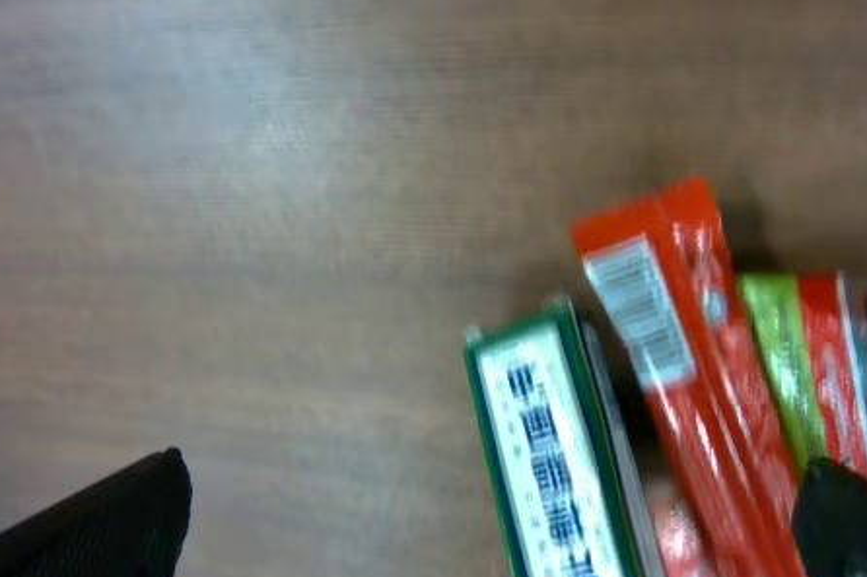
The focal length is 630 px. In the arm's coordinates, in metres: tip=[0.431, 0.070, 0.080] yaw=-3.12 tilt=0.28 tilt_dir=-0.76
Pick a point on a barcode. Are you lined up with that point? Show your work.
Barcode: at (624, 272)
Spot straight below the gripper: (546, 334)
Offset right in the picture ≈ 0.018 m
Offset up in the picture ≈ 0.017 m
Picture right, in the arm's axes = (cos(yaw), sin(yaw)) = (cos(-3.12), sin(-3.12)) = (-1.000, -0.022)
Picture up, in the arm's axes = (-sin(yaw), cos(yaw)) = (0.022, -1.000)
Move = offset right · picture right + offset up · picture up = 0.018 · (-1.000, -0.022) + 0.017 · (0.022, -1.000) = (-0.018, -0.017) m
Goal = tip + move = (0.431, 0.070) + (-0.018, -0.017) = (0.413, 0.053) m
Distance to move = √((-0.018)² + (-0.017)²) = 0.025 m
Lined up (within 0.02 m)? 0.025 ≥ 0.02, so no
